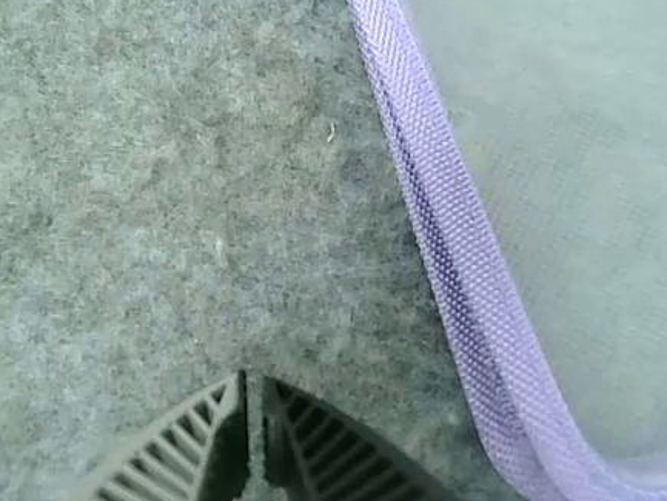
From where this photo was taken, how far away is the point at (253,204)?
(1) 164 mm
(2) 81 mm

(1)

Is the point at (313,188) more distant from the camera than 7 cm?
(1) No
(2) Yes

(2)

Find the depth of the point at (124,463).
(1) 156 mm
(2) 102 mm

(2)

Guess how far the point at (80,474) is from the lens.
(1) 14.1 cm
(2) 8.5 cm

(1)

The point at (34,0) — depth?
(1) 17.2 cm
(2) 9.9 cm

(1)

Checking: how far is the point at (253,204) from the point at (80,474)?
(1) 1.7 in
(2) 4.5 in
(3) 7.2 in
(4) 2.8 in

(4)

